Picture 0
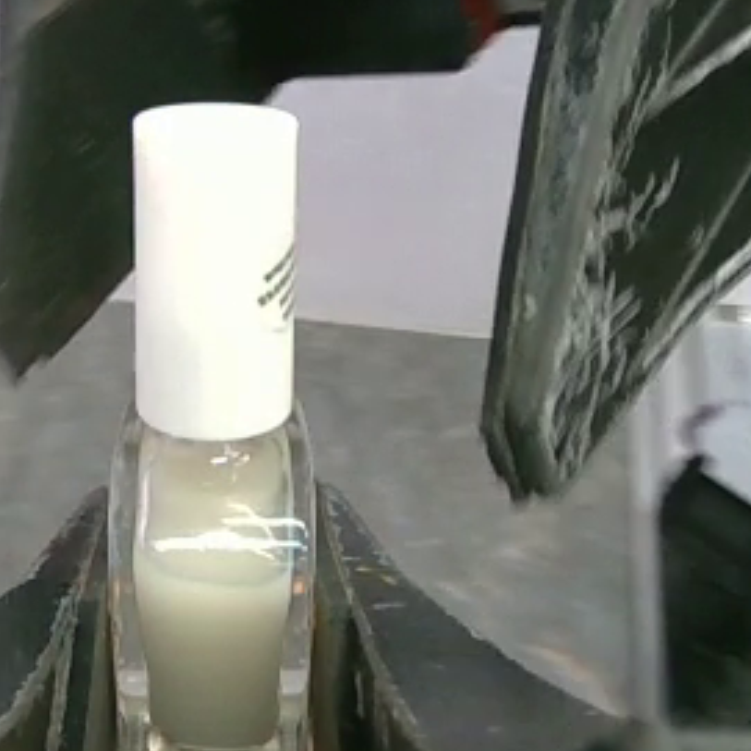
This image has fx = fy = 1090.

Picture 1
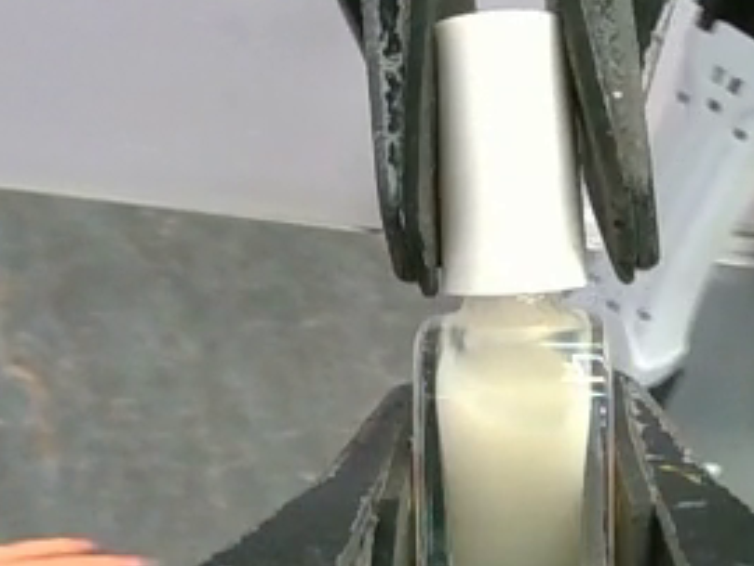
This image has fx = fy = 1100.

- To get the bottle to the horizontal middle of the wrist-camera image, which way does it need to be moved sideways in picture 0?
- Right
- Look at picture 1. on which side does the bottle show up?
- Right
